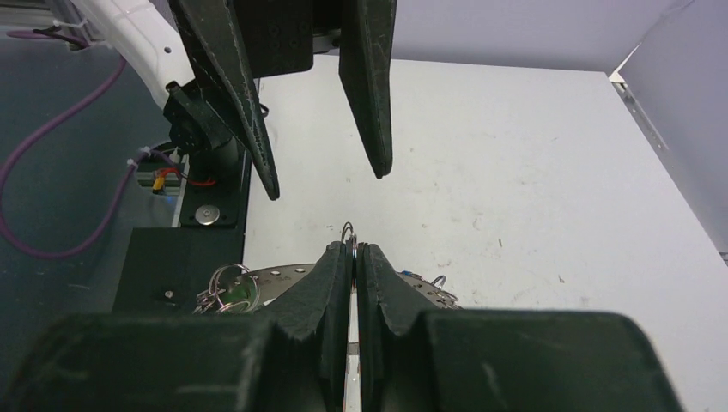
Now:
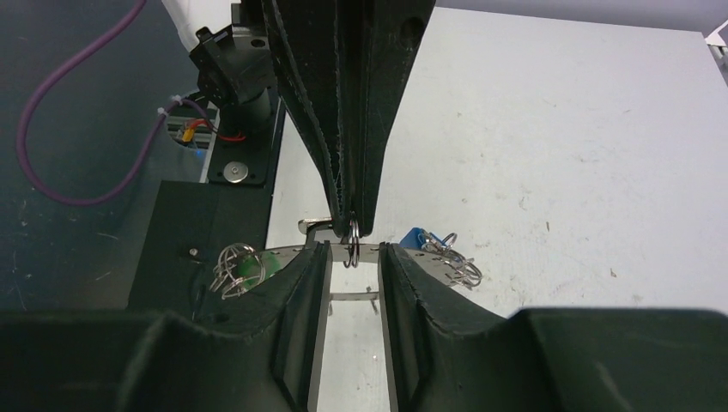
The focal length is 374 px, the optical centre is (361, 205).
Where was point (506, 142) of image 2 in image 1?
[456, 172]
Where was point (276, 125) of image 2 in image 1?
[243, 171]
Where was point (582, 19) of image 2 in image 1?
[509, 64]
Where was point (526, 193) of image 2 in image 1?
[478, 215]
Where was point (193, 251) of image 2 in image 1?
[168, 294]
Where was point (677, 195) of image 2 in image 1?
[606, 207]
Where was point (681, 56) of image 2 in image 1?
[592, 91]
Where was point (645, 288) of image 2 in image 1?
[590, 290]
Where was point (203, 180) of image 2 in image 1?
[175, 225]
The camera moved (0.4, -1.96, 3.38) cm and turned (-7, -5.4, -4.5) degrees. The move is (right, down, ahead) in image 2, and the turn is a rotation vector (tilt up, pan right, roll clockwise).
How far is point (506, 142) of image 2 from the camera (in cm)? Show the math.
Same point in image 1: (456, 172)
Lens distortion: small
Corrected for the turn = (456, 172) rotated by (7, 5.4, 4.5) degrees = (501, 133)
Shift in y = 133 − 142 = -9 px, too small to triangulate
Depth ≈ 51.9 cm
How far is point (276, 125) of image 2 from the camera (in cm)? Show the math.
Same point in image 1: (243, 171)
Lens distortion: small
Corrected for the turn = (243, 171) rotated by (7, 5.4, 4.5) degrees = (284, 118)
Shift in x = 284 − 276 = 8 px, too small to triangulate
Depth ≈ 49.2 cm
